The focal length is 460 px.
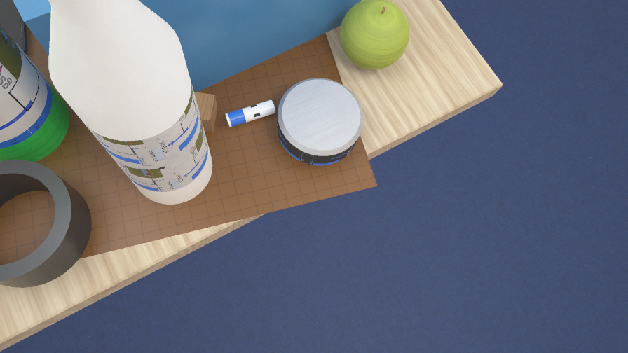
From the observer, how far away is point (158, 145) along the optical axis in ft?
1.015

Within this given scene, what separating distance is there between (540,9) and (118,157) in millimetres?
1841

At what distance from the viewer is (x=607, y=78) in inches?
65.59

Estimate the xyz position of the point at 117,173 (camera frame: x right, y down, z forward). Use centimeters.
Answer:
(-18.8, -0.3, 43.8)

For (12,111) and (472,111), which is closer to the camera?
(12,111)

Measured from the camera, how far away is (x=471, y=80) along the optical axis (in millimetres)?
518

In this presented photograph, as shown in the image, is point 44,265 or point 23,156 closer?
point 44,265

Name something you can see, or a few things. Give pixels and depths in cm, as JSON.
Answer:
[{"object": "battery", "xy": [250, 113], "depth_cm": 45.9}, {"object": "can", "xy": [319, 121], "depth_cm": 44.1}]

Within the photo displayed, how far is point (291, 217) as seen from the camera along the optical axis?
136.2cm

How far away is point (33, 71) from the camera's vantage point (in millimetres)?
380

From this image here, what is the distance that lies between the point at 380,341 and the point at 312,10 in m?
1.044

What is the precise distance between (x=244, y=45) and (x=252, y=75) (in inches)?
1.71

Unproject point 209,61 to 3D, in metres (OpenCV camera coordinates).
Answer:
(-0.101, -0.111, 0.440)

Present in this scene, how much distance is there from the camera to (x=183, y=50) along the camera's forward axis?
40.5cm

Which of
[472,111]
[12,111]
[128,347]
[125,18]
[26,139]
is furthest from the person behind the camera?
[472,111]

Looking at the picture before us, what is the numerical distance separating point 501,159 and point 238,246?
89.6 centimetres

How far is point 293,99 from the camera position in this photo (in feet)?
1.462

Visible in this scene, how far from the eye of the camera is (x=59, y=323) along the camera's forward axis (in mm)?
1198
